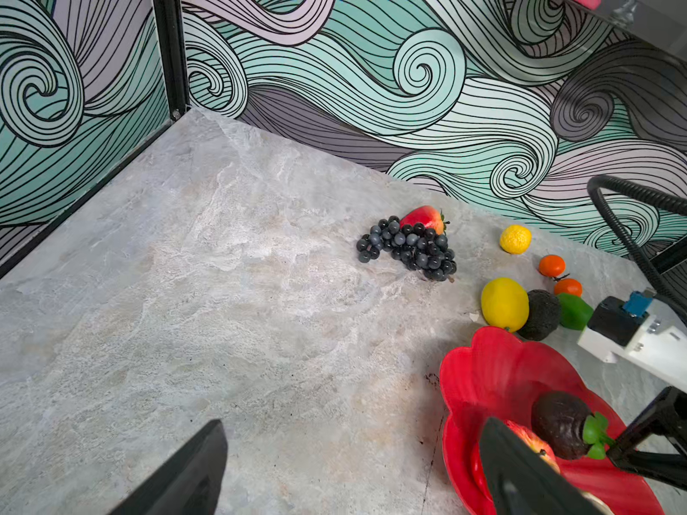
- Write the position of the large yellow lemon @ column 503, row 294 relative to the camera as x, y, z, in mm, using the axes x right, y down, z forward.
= (219, 40, 421)
